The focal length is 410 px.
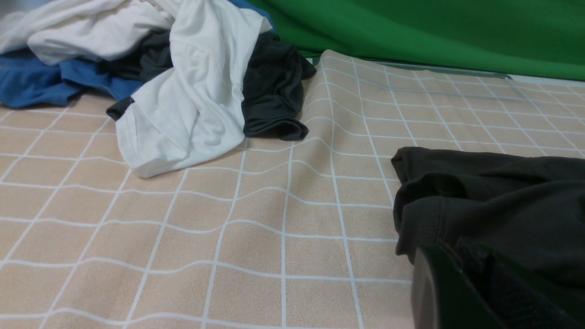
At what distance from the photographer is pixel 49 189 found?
0.344 meters

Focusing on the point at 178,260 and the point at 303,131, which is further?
the point at 303,131

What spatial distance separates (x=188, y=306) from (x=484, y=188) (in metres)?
0.229

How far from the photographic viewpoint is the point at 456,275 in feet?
0.301

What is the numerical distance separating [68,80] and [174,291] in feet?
1.034

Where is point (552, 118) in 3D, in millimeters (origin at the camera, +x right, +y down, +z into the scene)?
(333, -66, 533)

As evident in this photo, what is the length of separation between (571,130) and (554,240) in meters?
0.326

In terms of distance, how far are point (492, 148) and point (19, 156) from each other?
0.474 m

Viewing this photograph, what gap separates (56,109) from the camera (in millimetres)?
443

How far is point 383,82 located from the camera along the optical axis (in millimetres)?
569

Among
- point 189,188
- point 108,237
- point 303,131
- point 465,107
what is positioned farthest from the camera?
point 465,107

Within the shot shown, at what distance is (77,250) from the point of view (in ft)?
0.965

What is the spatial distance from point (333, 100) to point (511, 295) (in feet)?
1.336

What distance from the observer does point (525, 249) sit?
0.254 meters

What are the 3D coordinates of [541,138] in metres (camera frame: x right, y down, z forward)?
(0.290, -0.036, 0.487)

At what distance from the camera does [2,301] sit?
0.257 metres

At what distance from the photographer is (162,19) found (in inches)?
18.54

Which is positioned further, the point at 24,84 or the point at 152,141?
the point at 24,84

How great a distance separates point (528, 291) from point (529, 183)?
0.280m

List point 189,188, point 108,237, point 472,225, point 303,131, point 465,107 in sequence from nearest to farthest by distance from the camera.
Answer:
1. point 472,225
2. point 108,237
3. point 189,188
4. point 303,131
5. point 465,107

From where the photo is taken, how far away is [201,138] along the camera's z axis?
1.330ft

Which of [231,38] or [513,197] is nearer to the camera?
[513,197]

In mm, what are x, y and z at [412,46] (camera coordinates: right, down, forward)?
(176, -183, 616)
